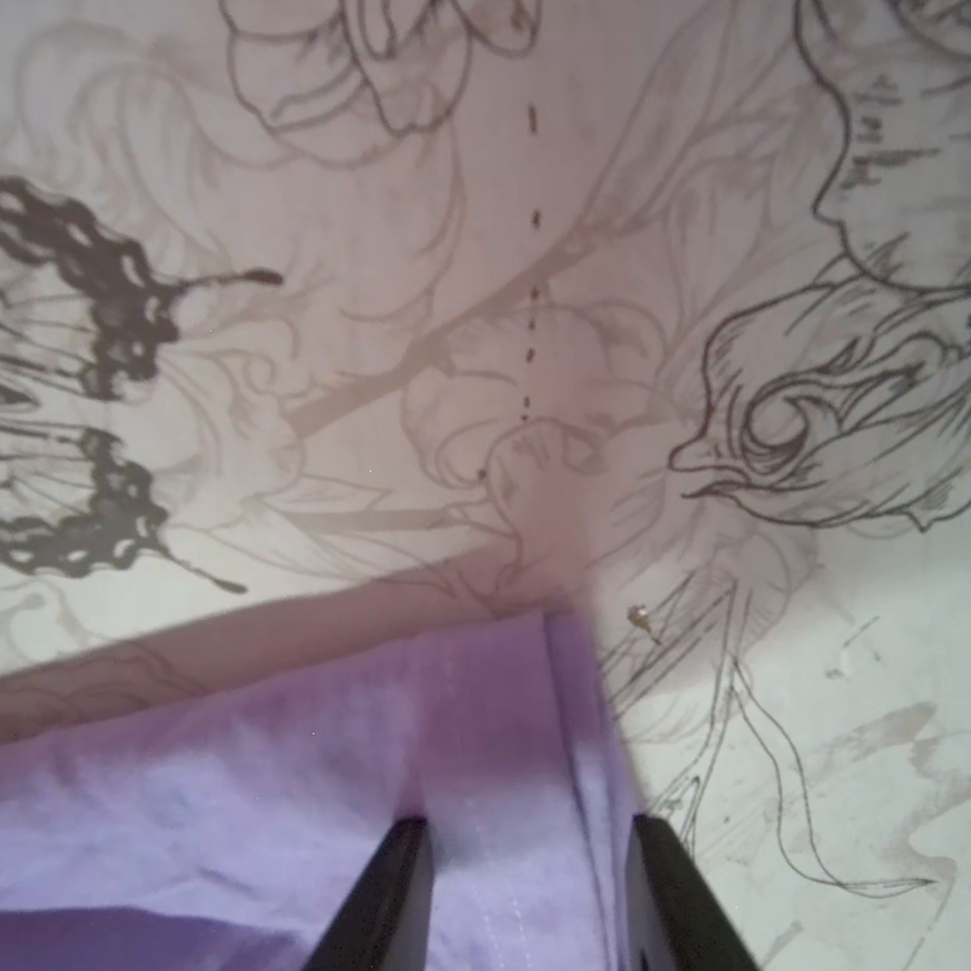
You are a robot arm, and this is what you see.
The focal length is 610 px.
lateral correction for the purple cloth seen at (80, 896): left
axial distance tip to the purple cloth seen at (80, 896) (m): 0.007
